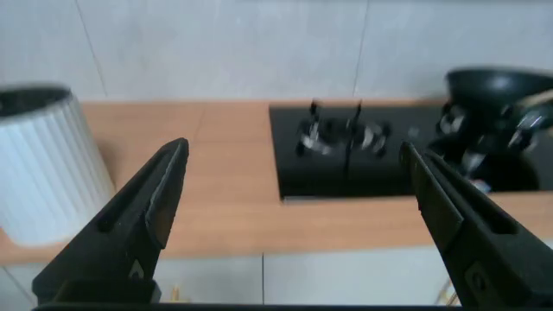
closest between pixel (310, 69) and pixel (198, 214): pixel (198, 214)
d(pixel (535, 223), pixel (320, 230)) (inches): 12.7
camera-nearest of pixel (381, 94) and pixel (226, 175): pixel (226, 175)
pixel (320, 230) vs pixel (156, 37) nearer camera: pixel (320, 230)
d(pixel (310, 69), pixel (198, 214)) (inches): 24.1
